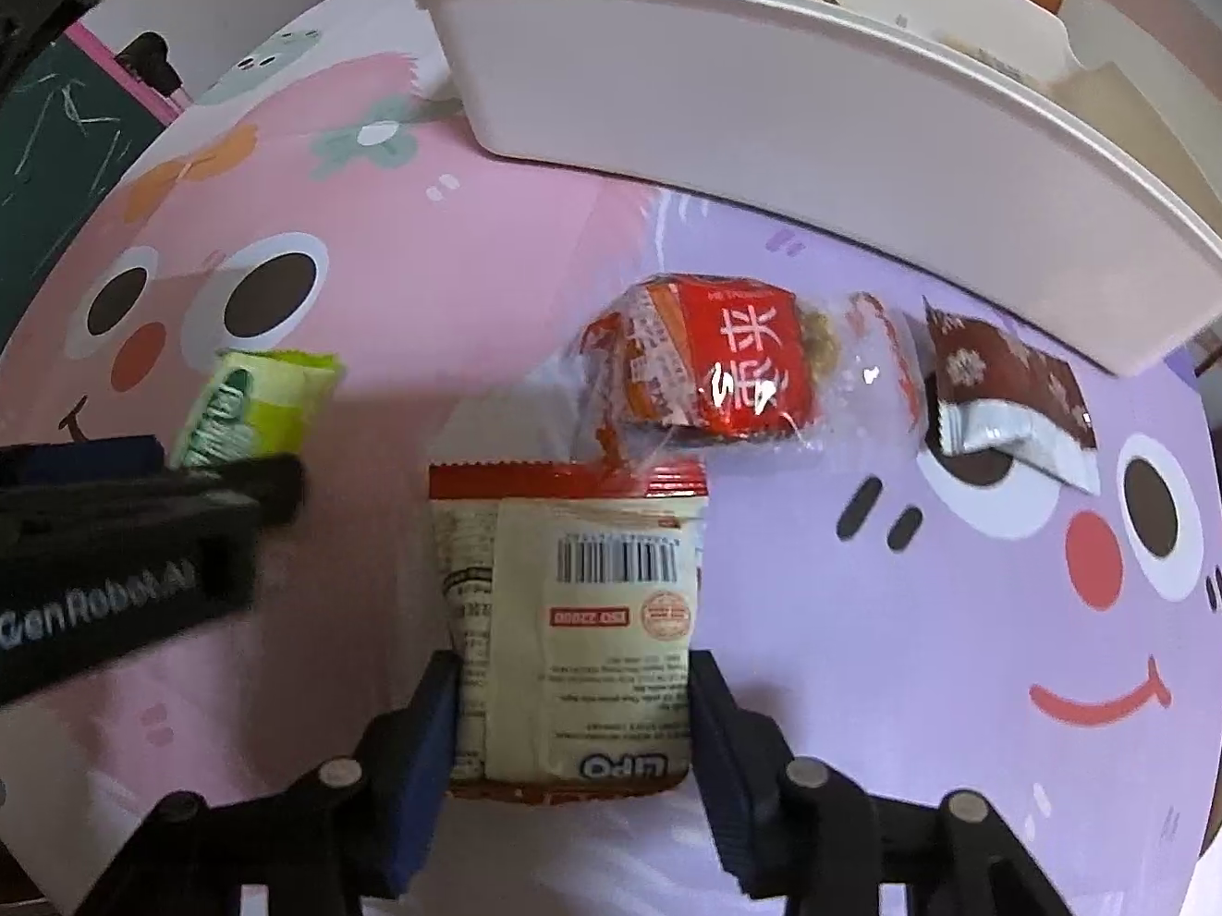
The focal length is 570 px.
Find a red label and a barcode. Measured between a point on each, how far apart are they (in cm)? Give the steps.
Red label: pixel (561, 616), depth ≈ 11.5 cm
Barcode: pixel (587, 558), depth ≈ 12.0 cm
Gap across the image ≈ 1.3 cm
Depth gap = 12.0 - 11.5 = 0.5 cm
Total distance = √(gap across the image² + depth gap²) = √(1.3² + 0.5²) = 1.4 cm
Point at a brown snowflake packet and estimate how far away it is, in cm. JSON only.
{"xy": [1013, 399], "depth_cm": 12.3}
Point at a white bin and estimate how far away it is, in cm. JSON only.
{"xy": [844, 120], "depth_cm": 11.9}
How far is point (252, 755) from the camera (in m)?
0.13
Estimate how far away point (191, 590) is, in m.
0.07
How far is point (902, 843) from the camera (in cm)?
6.1
